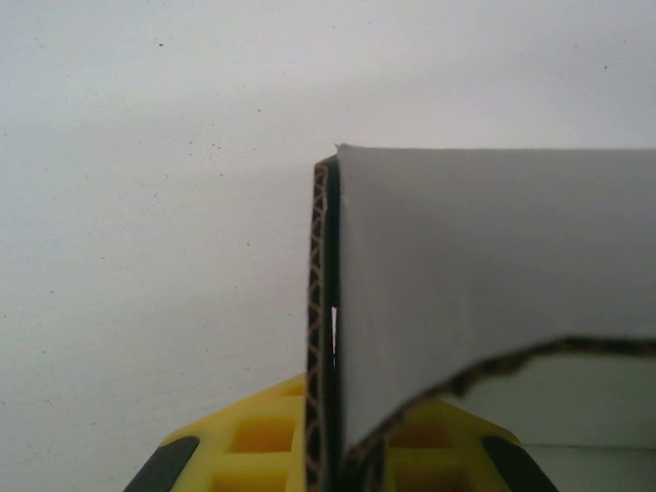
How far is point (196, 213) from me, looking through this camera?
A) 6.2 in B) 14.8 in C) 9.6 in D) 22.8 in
A
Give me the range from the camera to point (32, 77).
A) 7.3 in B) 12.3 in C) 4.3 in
A
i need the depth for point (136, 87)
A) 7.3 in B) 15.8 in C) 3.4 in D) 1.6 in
A
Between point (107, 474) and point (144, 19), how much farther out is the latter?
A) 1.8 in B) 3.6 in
B
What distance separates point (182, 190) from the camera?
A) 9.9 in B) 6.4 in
B
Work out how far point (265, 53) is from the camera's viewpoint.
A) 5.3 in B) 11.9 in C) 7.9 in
C
